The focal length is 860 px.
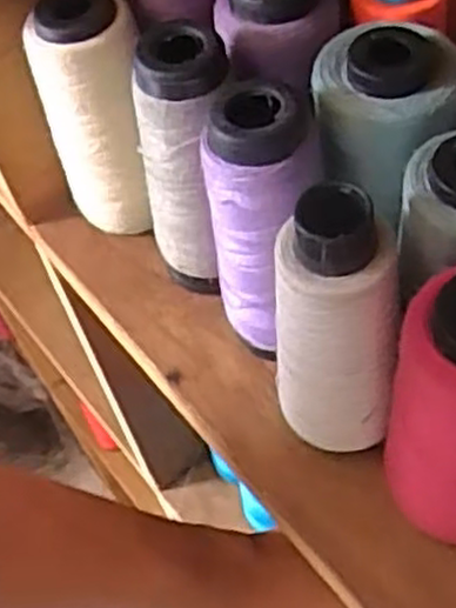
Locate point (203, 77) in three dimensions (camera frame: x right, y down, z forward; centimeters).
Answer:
(-0.8, -7.6, 28.5)

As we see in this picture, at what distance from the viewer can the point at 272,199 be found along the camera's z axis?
27.7cm

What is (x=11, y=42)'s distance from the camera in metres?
0.331

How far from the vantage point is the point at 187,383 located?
0.355m

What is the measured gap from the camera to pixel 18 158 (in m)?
0.376

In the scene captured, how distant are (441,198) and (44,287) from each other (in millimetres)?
612

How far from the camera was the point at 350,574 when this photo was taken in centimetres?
30.5

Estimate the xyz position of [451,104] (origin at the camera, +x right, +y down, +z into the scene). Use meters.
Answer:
(0.074, -0.066, 0.276)

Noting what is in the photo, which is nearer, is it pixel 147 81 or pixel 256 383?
pixel 147 81

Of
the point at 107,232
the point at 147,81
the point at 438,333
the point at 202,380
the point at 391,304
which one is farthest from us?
the point at 107,232

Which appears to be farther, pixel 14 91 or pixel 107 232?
pixel 107 232

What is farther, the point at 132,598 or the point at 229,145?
the point at 132,598

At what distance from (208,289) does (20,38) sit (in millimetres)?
127

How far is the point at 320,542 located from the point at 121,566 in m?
0.110

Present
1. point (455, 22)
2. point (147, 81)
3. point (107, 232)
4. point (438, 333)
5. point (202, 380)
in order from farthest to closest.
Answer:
point (107, 232)
point (202, 380)
point (455, 22)
point (147, 81)
point (438, 333)

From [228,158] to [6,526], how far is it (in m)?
0.172

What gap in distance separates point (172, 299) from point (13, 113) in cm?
10.2

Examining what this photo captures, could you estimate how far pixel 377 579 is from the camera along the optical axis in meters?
0.301

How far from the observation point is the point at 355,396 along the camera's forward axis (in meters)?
0.287

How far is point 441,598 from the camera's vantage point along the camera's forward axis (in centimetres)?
29.4

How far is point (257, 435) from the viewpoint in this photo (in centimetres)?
33.8

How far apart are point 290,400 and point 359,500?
4.6 cm

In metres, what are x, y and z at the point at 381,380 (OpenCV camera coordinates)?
(0.050, 0.025, 0.278)
